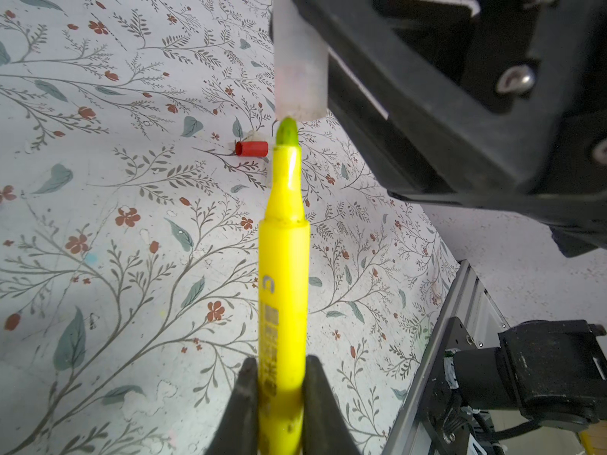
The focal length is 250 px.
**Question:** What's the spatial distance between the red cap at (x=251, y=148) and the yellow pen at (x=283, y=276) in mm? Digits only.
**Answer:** 247

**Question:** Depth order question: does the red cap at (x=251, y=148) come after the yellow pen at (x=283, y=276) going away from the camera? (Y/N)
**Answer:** Y.

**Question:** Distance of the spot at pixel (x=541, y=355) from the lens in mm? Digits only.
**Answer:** 280

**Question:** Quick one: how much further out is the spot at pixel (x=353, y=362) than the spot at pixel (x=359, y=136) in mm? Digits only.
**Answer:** 175

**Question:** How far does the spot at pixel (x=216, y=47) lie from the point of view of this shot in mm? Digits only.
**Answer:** 350

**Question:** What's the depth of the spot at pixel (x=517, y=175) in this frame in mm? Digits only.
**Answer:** 70

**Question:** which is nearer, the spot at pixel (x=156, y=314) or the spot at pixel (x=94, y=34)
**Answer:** spot at pixel (x=156, y=314)

